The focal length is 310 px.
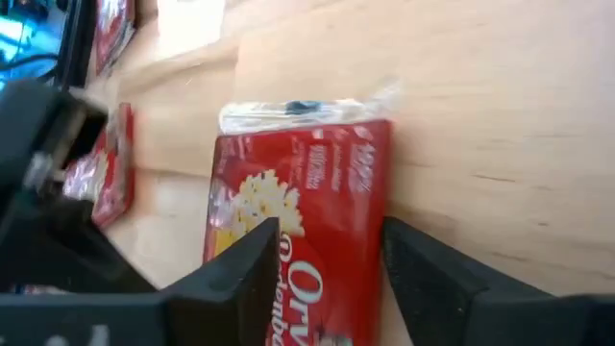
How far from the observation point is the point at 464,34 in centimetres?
10.4

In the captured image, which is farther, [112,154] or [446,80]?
[112,154]

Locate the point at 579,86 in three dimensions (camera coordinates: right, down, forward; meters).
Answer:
(0.073, -0.023, 0.083)

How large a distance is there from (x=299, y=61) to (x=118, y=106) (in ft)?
0.763

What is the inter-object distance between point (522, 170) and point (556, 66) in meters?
0.030

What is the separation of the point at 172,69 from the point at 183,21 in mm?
40

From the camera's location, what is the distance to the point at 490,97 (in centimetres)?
9.6

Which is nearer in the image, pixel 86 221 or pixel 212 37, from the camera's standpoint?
pixel 86 221

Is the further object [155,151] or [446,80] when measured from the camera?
[155,151]

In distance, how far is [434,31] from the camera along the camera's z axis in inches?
4.38

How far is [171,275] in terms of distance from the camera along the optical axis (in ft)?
0.664

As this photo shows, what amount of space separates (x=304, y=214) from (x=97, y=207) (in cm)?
24.5

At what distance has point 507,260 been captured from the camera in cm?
8.8

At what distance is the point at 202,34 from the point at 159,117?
74mm

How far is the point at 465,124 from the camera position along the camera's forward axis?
100 mm

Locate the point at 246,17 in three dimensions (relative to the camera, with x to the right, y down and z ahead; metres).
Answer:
(-0.036, -0.096, 0.190)

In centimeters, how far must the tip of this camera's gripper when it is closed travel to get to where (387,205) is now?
2.1

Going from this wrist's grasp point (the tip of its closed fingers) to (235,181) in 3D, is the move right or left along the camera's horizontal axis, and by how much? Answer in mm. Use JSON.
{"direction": "left", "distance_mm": 42}

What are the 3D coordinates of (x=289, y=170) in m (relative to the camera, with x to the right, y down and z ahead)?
(-0.006, -0.002, 0.119)

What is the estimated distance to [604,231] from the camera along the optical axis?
0.249 feet

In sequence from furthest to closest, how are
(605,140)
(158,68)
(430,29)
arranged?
(158,68) > (430,29) > (605,140)

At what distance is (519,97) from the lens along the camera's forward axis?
91 mm

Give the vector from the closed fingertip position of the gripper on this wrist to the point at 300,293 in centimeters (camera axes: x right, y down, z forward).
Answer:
(-1.3, 2.4, 0.3)

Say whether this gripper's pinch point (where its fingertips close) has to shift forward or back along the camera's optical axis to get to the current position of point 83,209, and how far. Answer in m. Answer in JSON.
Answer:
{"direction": "forward", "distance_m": 0.038}

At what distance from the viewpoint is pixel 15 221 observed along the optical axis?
0.381 ft

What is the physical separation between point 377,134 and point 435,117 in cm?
2.3

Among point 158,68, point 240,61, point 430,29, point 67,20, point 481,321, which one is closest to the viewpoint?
point 481,321
